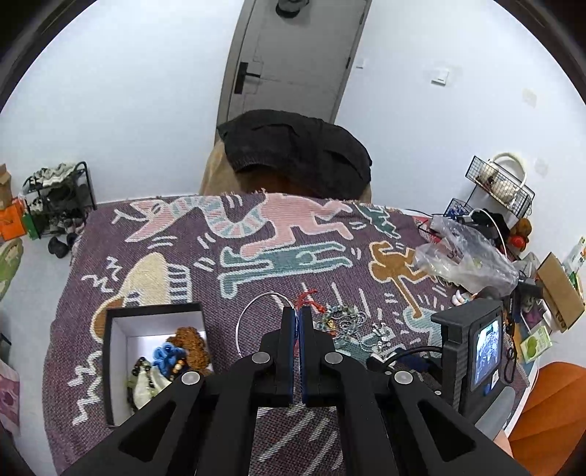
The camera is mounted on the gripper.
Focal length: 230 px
### What depth does the camera see the spot at pixel (179, 308) at?
roughly 191 millimetres

### Can you tell how far the spot at pixel (148, 415) is from the camera?
roughly 44 millimetres

### Along the viewing direction, how far away is the spot at pixel (399, 120)?
roughly 1001 millimetres

